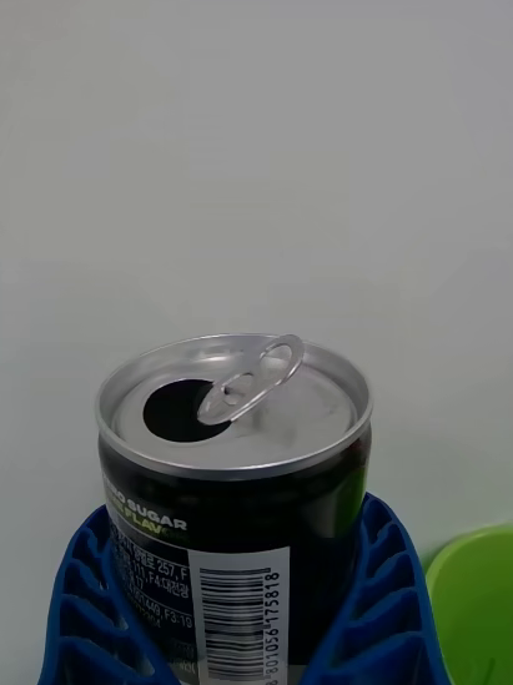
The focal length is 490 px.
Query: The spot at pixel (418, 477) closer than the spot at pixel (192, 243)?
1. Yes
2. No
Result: 2
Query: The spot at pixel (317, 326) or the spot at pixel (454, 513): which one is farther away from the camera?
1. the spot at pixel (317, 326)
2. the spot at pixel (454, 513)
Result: 2
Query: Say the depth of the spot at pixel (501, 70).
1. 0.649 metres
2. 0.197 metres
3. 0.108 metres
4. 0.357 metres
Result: 2
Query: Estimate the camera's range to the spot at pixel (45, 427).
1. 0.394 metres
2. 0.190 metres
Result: 2
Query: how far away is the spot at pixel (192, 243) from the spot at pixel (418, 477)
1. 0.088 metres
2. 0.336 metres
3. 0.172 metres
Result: 3
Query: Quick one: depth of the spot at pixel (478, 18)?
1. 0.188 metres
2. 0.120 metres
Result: 1
